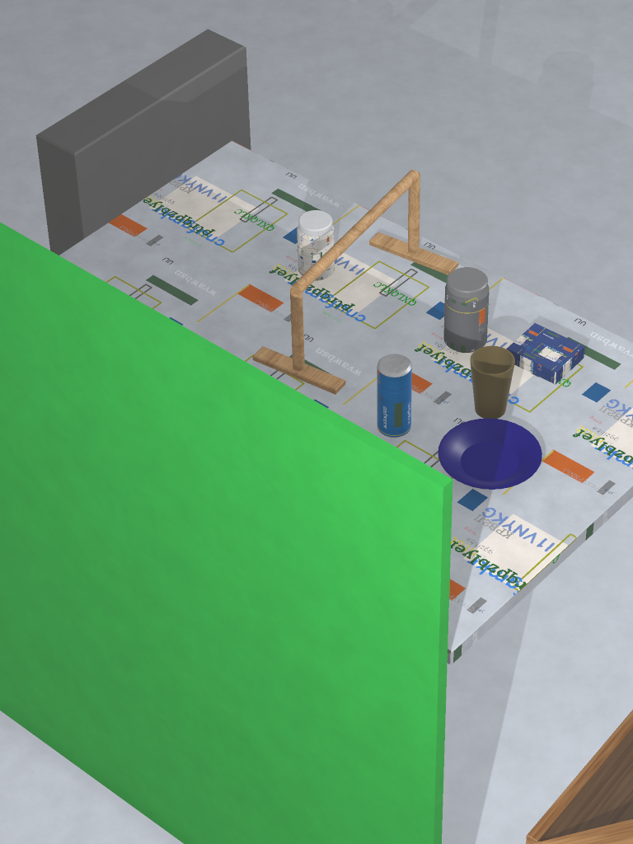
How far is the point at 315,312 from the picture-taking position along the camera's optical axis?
3732 mm

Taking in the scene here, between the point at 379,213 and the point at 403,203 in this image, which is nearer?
the point at 379,213

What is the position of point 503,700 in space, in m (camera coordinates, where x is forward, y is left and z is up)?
(4.247, -0.353, -0.526)

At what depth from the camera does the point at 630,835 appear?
8.032 ft

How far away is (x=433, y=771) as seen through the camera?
329.5 centimetres

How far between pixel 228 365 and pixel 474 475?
1.718ft

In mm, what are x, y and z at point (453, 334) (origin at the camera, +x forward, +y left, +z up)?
(3624, -222, 142)

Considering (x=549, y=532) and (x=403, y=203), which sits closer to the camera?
(x=549, y=532)

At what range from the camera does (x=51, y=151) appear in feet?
14.82

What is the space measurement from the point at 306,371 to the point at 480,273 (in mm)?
321

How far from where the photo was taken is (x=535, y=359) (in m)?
3.59

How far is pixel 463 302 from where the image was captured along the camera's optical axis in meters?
3.57

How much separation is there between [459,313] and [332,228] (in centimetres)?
29.8

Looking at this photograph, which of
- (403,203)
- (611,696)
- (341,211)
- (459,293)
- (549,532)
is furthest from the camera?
(403,203)

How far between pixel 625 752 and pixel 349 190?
302.6cm

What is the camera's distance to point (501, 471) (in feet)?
11.28

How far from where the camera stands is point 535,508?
3.38m
